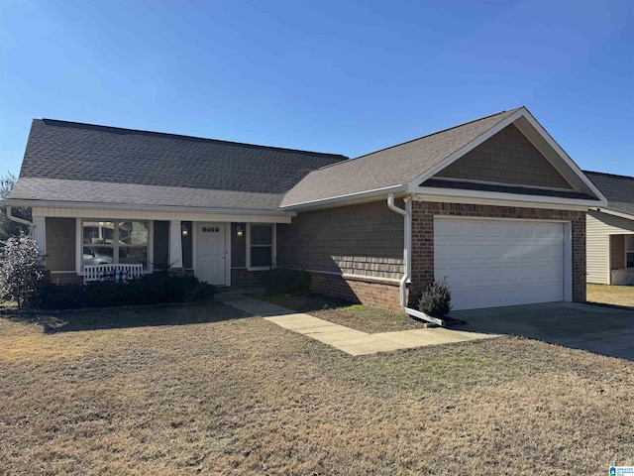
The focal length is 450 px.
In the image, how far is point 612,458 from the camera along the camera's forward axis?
11.8ft

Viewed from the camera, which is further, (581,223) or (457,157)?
(581,223)

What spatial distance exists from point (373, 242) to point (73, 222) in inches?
328

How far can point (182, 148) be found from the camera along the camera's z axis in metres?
17.2

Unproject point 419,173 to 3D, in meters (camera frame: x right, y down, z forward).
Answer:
(2.15, -1.36, 9.40)

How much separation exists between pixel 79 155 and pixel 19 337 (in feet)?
27.3

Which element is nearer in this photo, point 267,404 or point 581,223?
point 267,404

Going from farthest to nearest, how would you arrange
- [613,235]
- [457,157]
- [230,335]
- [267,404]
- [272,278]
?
[613,235] > [272,278] > [457,157] > [230,335] > [267,404]

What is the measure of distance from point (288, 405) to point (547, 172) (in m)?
10.3

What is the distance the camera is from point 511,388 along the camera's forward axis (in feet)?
17.2

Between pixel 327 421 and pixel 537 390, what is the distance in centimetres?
261

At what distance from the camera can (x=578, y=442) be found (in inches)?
153

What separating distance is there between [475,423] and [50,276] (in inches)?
446

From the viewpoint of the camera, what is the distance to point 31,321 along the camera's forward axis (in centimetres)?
941

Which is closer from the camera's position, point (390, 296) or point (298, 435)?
point (298, 435)

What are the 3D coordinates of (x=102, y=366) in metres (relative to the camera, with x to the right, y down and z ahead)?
(-2.92, 1.75, 6.12)

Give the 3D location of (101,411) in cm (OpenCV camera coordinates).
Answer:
(-218, 175, 455)

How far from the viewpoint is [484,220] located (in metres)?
11.0

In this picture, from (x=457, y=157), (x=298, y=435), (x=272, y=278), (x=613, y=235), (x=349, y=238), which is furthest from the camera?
(x=613, y=235)

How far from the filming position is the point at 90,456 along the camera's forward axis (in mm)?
3613

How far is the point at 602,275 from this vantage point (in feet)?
63.2

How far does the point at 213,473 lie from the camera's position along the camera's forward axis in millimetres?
3357

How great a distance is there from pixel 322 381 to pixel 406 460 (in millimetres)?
2038
